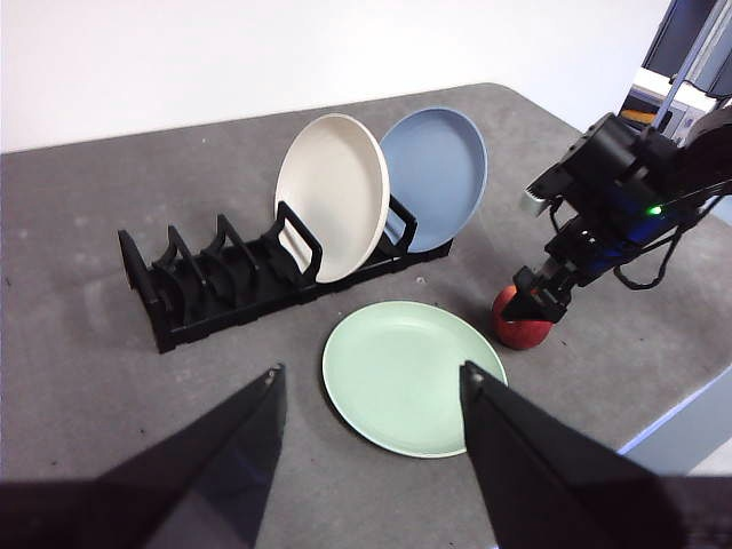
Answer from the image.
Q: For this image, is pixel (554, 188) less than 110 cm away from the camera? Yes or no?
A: Yes.
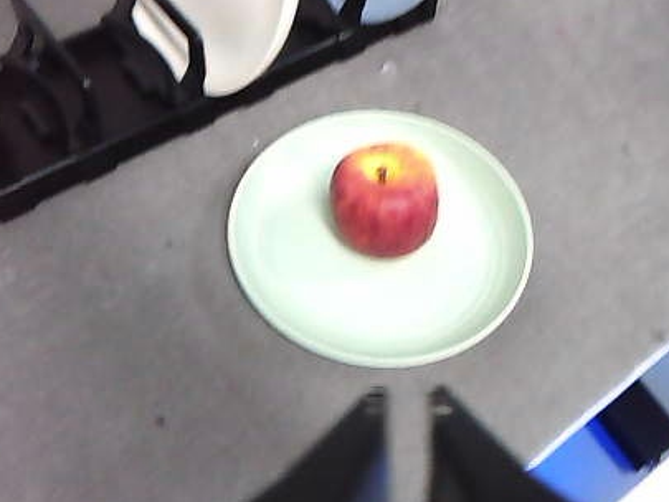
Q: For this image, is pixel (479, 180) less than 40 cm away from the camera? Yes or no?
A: No.
